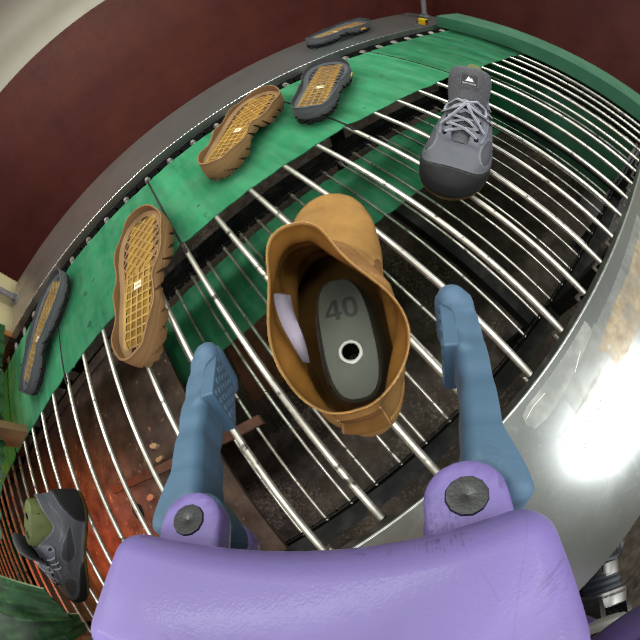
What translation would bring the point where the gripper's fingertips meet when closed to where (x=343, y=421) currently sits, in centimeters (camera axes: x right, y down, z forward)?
(0.9, 4.7, 1.8)

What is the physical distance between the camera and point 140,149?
23.74 inches

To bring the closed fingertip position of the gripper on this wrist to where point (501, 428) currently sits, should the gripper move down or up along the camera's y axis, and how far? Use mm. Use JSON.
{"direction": "down", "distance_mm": 17}

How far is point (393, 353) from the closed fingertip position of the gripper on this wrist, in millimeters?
49

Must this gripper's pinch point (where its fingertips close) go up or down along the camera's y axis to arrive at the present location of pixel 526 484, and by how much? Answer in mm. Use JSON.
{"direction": "down", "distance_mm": 25}

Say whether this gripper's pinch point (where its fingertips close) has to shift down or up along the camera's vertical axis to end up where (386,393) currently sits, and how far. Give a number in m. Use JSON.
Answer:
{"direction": "down", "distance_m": 0.029}

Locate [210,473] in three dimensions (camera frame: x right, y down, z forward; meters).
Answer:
(-0.035, 0.049, 0.080)

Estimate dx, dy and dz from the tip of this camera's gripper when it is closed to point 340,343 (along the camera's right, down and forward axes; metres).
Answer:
(0.009, 0.006, 0.049)

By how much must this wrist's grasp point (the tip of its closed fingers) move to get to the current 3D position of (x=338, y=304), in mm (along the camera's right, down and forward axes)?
(9, -20, 59)

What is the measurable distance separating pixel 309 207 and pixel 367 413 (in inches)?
9.81

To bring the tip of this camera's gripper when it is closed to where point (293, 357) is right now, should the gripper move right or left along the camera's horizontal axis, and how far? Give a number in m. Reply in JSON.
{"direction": "left", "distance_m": 0.020}

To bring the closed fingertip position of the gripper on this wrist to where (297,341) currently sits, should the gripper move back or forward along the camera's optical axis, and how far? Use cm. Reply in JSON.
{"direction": "forward", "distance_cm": 5.2}

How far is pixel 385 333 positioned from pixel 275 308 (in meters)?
0.086

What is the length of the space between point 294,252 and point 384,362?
100 mm

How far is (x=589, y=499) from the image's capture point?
0.531ft

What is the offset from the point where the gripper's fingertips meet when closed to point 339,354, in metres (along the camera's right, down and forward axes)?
(0.008, 0.012, 0.046)

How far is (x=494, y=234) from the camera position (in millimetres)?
1075

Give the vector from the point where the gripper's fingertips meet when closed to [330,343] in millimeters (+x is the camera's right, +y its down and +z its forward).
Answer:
(3, 6, 51)

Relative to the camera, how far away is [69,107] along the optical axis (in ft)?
2.491

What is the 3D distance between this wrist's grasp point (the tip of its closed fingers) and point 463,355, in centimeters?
6.6
